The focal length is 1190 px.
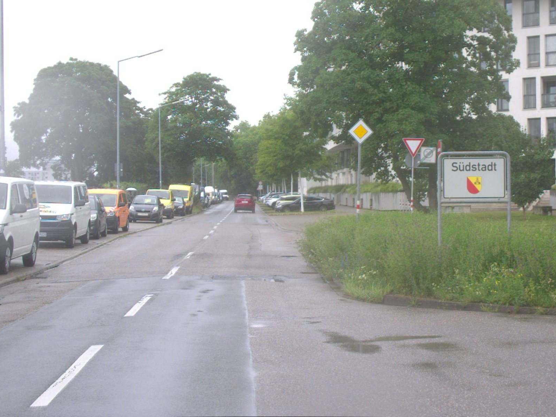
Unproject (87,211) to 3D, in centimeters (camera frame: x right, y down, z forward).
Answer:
(-569, 10, 3541)

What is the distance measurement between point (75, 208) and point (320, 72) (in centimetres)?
2389

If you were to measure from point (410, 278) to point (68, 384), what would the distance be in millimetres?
8005

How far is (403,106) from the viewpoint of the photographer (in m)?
54.4

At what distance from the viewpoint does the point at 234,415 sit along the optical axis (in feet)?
26.2

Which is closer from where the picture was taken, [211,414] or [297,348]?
[211,414]

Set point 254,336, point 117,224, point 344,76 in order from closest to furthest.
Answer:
point 254,336 < point 117,224 < point 344,76

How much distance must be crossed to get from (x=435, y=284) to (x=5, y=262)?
34.8ft

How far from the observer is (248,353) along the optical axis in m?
11.1

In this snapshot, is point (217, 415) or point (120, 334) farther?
point (120, 334)

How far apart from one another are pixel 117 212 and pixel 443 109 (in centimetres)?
1643

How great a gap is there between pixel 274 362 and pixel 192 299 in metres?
6.62

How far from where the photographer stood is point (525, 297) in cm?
1511

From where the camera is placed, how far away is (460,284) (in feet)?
52.8

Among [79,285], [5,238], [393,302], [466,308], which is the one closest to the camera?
[466,308]

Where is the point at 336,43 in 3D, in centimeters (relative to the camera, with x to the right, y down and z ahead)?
(288, -811, 5887)

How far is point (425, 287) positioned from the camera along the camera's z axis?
16.4 metres

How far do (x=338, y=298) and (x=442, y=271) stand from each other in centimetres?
199

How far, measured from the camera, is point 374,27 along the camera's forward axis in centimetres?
5595

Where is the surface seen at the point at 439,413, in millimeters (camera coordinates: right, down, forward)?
(1112, 1399, 8205)

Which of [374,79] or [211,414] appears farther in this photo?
[374,79]

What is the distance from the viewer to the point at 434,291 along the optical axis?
16253mm

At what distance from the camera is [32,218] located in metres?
25.1
